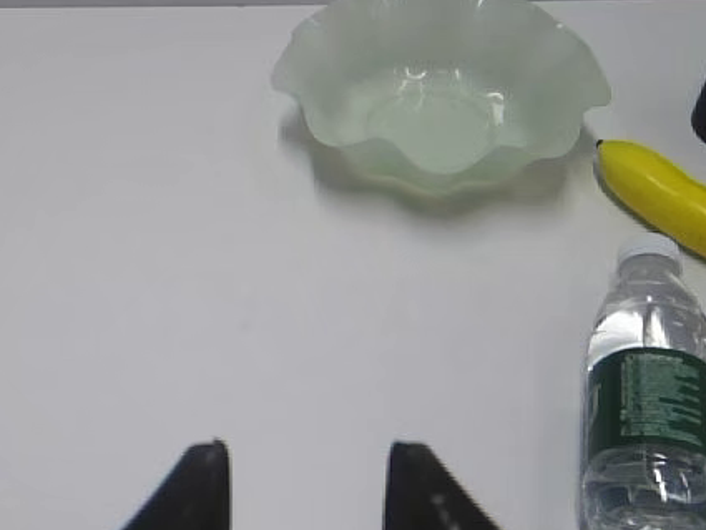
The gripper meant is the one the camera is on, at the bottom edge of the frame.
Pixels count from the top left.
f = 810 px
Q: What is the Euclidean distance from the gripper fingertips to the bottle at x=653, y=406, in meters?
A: Around 0.264 meters.
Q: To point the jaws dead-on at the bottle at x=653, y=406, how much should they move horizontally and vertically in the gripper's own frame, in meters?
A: Right 0.146 meters and down 0.093 meters.
